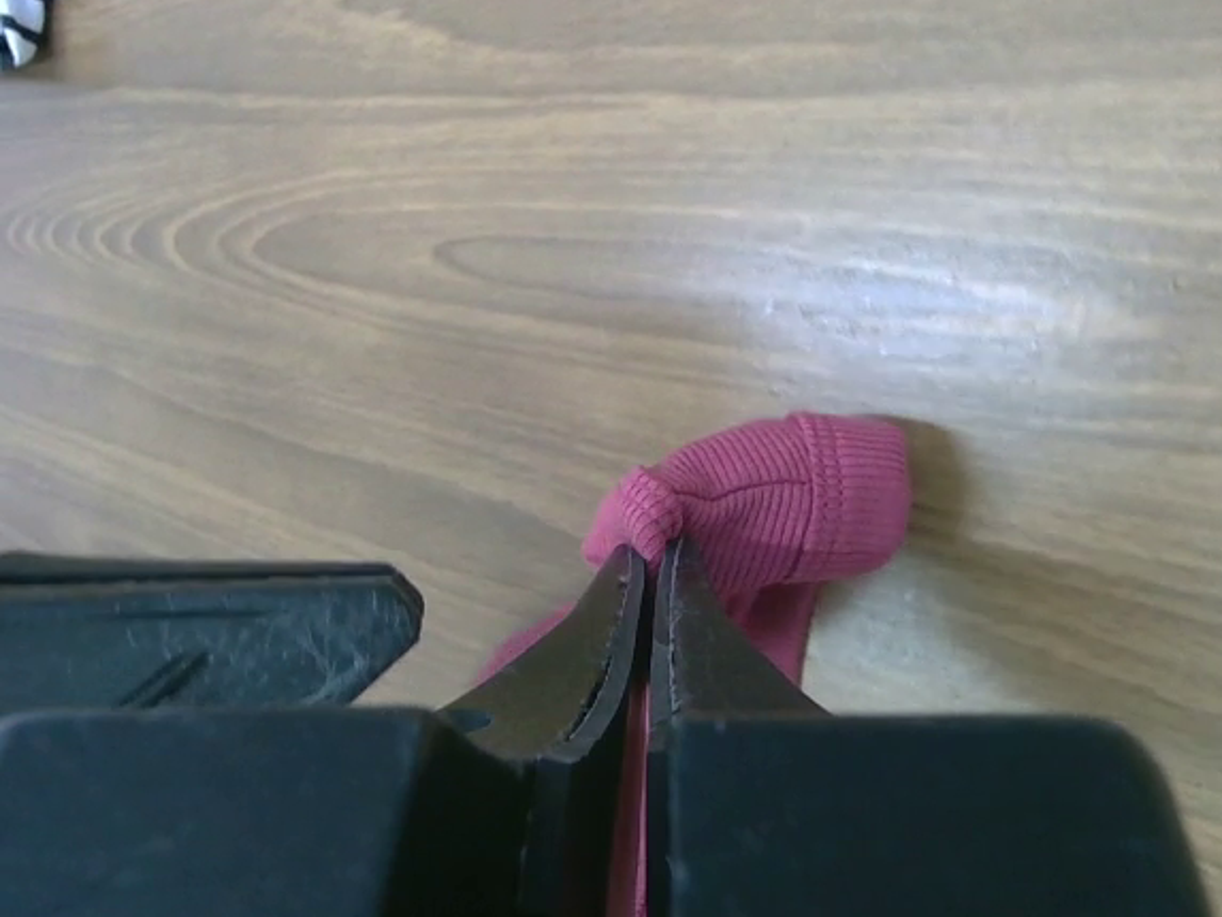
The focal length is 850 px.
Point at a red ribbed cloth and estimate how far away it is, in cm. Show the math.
Location: (794, 502)
Endpoints: (671, 454), (871, 569)
Apparent size = √((871 - 671)² + (569 - 454)²) = 231 px
Physical size ≈ 4.3 cm
Depth = focal length × physical size / apparent size = 850 × 4.3 / 231 = 15.8 cm
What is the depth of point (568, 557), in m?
0.226
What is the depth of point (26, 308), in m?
0.408
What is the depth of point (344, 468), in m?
0.277
